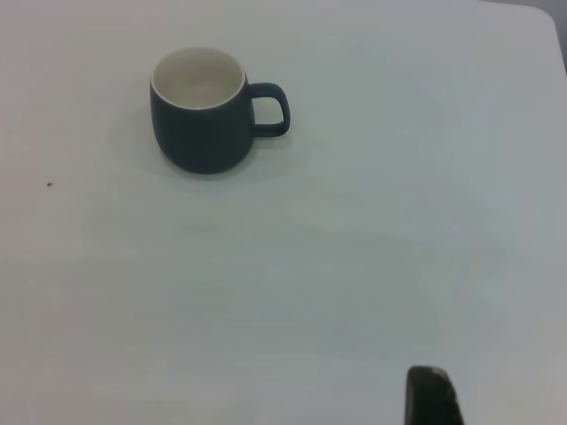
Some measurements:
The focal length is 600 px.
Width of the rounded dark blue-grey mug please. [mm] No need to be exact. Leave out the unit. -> 102
